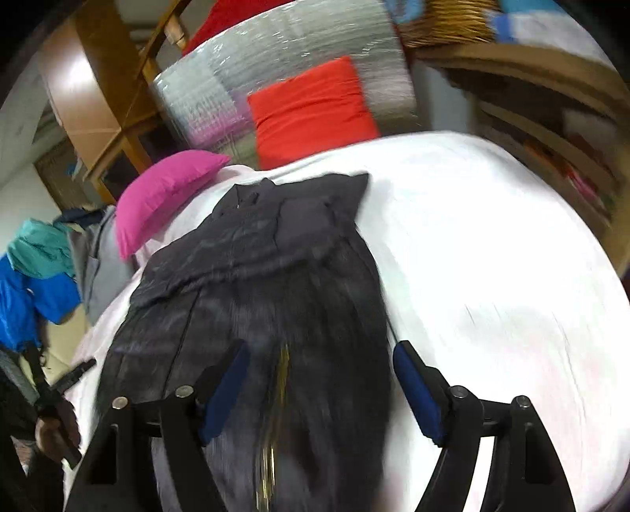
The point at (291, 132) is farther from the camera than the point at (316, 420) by 47.8 cm.
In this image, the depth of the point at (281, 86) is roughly 62.5 cm.
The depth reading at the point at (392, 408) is 17.1 cm.
